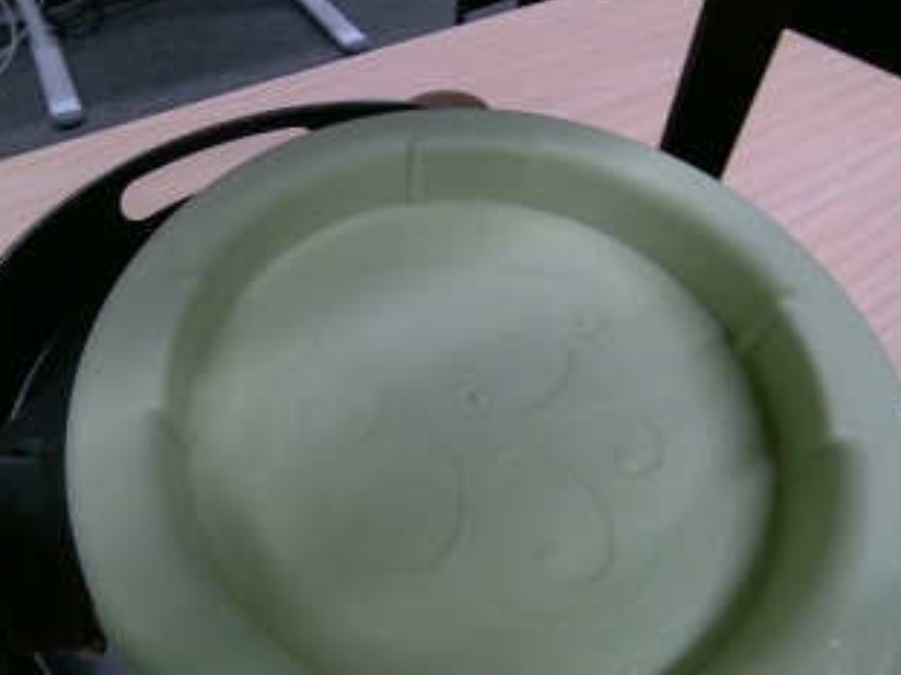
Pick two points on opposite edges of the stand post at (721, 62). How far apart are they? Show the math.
Real span ≈ 2.2 cm
Edges: (690, 49), (759, 79)
Apparent span = √((759 - 690)² + (79 - 49)²) = 75 px
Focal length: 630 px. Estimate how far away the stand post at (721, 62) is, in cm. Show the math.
Depth = focal length × real span / apparent span = 630 × 2.2 / 75 = 18.5 cm
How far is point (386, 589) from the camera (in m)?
0.064
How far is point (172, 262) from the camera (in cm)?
7.6
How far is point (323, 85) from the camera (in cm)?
36.1
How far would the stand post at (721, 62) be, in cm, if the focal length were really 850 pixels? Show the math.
Depth = focal length × real span / apparent span = 850 × 2.2 / 75 = 24.9 cm
